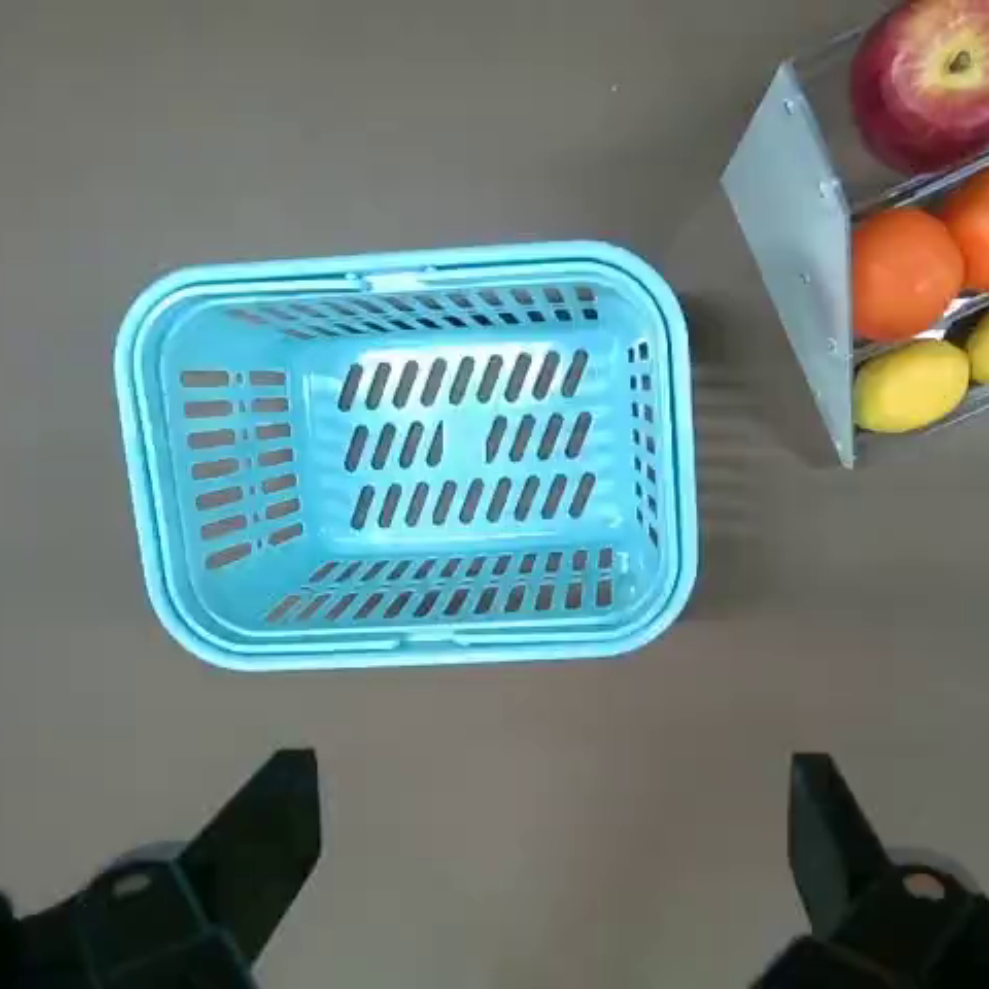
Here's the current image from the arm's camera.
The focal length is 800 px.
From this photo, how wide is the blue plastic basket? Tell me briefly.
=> Approximately 22.8 cm.
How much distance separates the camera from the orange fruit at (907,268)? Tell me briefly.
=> About 44.3 cm from the camera.
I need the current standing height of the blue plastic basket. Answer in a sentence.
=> I'd say 18.0 cm.
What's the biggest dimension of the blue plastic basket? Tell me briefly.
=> Approximately 32.0 cm.
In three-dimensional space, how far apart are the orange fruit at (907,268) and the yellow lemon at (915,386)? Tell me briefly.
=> Best guess: 12.8 cm.
